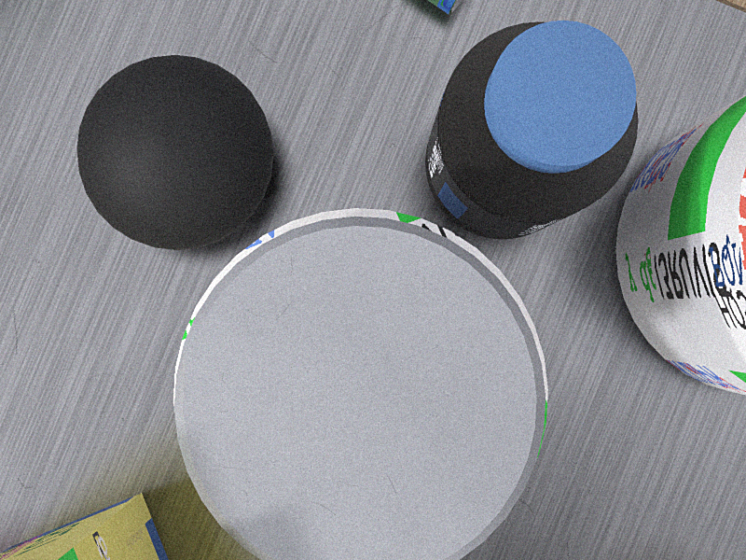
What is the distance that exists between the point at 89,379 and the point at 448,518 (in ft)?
0.538

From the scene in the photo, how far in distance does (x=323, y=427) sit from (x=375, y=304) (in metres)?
0.025

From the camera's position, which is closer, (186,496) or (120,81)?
(120,81)

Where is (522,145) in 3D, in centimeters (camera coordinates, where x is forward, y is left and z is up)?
(24.5, -3.1, 2.8)

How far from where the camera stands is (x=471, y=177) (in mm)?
276

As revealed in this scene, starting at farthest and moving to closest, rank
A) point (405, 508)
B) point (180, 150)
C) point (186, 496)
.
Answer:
point (186, 496)
point (180, 150)
point (405, 508)

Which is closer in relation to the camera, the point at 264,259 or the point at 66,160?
the point at 264,259

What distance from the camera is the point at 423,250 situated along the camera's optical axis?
0.230 metres

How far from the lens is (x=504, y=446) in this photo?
22.9 cm

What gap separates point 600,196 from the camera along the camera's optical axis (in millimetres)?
279

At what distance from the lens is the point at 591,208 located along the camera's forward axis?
0.359m

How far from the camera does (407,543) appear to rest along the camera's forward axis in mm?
228

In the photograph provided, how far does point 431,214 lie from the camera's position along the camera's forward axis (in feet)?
1.179

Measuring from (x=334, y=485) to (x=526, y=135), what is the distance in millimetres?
81

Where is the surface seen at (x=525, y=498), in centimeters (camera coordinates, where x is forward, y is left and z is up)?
(35.7, -4.6, -6.5)

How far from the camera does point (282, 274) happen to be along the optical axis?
0.230m

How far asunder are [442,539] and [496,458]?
0.019 meters
